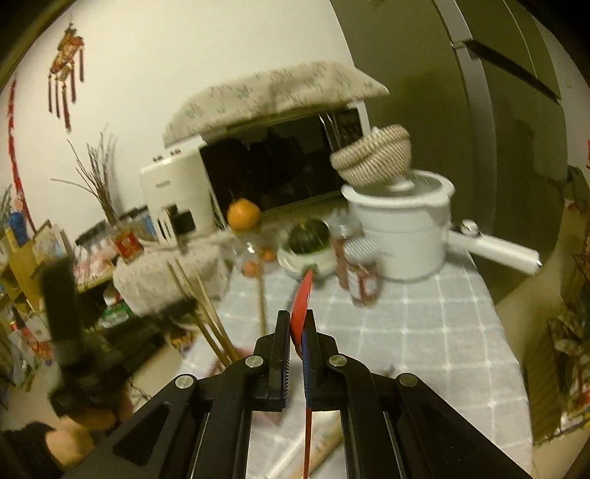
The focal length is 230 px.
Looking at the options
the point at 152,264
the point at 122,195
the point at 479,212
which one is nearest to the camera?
the point at 479,212

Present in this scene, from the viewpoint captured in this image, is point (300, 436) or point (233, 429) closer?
point (233, 429)

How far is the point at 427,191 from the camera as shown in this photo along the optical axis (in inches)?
14.34

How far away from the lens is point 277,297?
487 millimetres

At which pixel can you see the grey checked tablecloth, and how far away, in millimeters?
(424,332), 316 millimeters

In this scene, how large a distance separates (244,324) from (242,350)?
167 mm

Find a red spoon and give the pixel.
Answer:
(301, 302)

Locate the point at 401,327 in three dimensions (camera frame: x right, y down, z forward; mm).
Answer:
(176, 115, 341)

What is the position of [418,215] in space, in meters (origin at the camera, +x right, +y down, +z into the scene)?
(0.202, -0.073, 0.333)

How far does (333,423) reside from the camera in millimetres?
235

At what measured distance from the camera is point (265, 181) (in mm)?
570

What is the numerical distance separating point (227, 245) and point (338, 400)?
2.118 feet

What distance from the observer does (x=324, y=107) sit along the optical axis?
0.494 metres

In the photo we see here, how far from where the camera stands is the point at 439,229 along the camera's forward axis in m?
0.352

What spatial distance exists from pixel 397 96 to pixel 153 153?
3.074ft

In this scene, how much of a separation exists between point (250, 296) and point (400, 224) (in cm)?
35.7

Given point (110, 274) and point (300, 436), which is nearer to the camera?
point (300, 436)

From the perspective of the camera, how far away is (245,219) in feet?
1.644

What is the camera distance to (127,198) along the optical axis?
0.779 m
